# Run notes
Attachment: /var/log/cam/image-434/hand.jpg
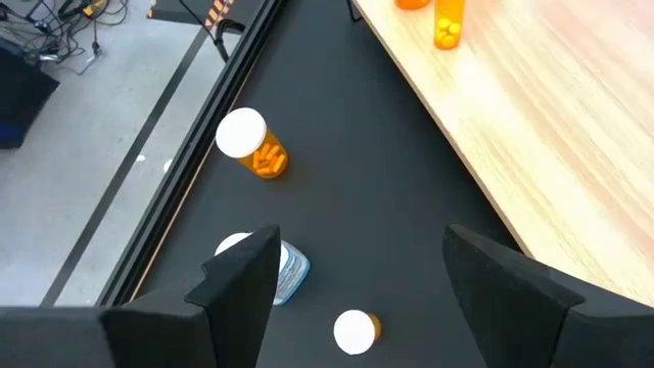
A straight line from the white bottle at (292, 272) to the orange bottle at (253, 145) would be 11 cm long.
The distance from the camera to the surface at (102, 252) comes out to 143 cm.
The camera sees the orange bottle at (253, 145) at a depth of 28 cm.
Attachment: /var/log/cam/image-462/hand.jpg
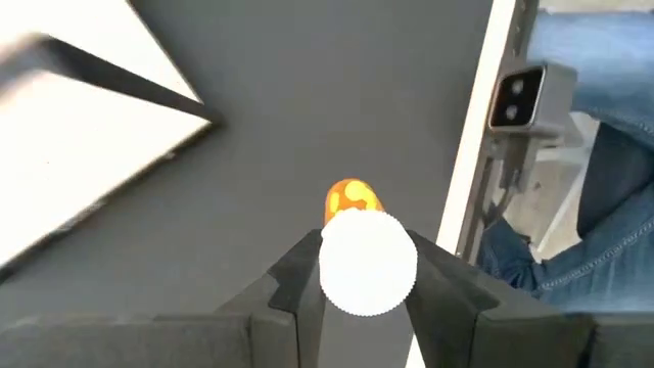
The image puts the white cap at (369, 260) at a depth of 8 cm.
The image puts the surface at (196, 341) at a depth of 4 cm.
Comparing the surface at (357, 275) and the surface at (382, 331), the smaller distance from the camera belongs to the surface at (357, 275).
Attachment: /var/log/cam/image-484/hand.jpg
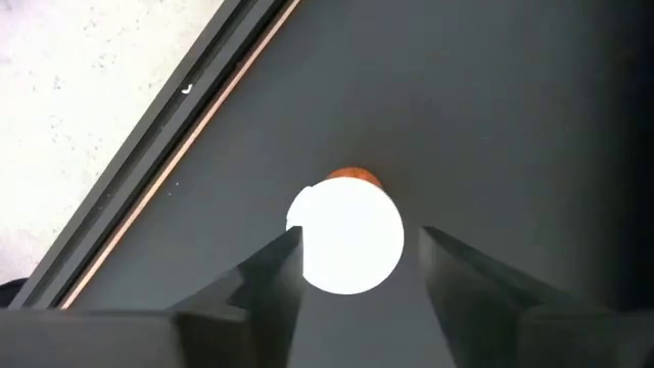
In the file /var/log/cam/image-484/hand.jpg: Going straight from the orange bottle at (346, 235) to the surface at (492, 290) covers 6 cm.
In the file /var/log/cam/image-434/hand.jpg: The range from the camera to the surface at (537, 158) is 24 cm.
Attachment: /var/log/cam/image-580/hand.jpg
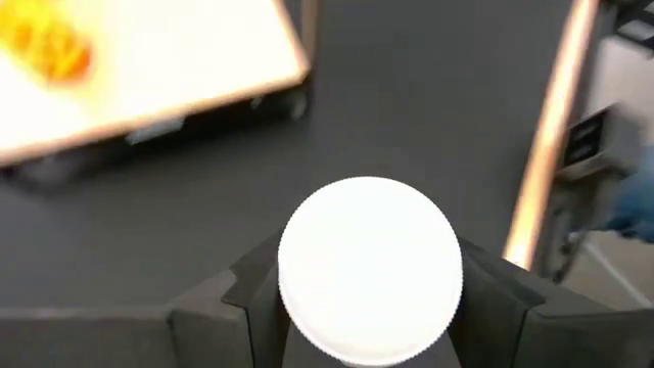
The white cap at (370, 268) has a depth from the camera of 7 cm.
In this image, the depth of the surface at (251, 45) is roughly 22 cm.
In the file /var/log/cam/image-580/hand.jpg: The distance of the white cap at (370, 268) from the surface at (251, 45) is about 19 cm.
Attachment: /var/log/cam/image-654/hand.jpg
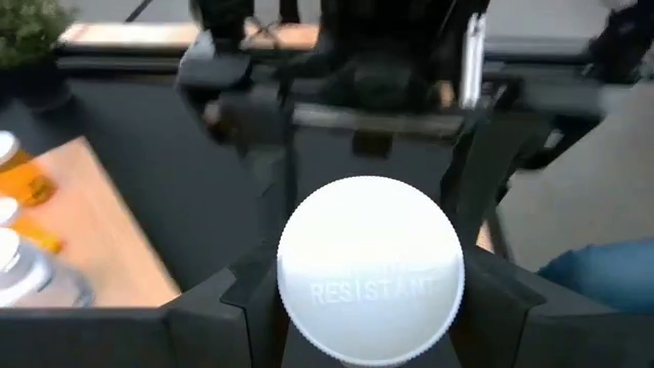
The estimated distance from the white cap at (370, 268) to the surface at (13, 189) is 41 cm.
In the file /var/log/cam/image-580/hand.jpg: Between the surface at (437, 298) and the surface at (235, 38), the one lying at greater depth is the surface at (235, 38).
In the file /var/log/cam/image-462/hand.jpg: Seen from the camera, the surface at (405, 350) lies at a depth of 28 cm.
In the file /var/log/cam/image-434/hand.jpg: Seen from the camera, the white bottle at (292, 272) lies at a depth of 27 cm.
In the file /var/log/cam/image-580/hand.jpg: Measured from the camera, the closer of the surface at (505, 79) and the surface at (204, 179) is the surface at (204, 179).
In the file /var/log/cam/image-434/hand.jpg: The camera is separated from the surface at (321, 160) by 33 cm.
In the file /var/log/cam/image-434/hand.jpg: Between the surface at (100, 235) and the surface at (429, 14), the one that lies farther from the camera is the surface at (100, 235).
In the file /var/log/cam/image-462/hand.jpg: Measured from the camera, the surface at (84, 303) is 24 cm away.
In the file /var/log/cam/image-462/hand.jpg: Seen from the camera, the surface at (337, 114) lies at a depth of 25 cm.
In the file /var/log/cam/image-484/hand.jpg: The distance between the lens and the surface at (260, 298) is 6 cm.
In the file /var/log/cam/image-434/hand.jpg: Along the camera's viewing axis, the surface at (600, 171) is 22 cm out.
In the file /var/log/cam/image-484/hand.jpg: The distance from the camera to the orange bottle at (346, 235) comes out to 11 cm.
